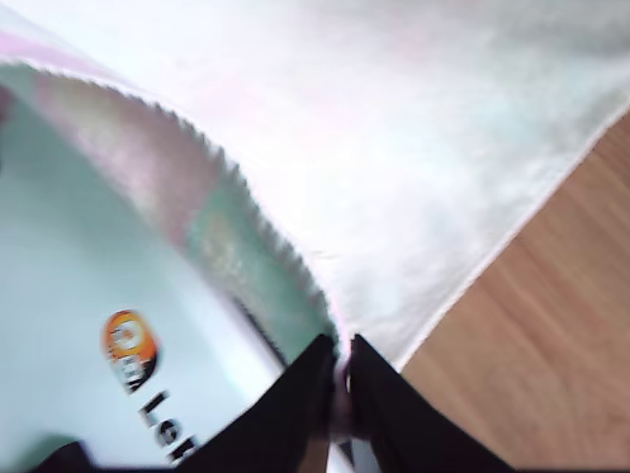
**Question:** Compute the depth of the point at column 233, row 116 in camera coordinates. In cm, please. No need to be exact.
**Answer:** Approximately 32 centimetres.

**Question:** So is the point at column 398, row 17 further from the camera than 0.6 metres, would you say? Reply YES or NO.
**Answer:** NO.

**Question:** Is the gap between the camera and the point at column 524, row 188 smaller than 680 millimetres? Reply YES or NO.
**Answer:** YES.

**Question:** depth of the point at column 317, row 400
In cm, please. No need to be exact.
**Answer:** Approximately 10 centimetres.

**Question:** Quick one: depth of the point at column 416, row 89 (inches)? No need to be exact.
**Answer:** Approximately 12 inches.

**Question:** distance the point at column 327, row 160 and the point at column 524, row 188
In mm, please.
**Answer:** Approximately 104 millimetres.

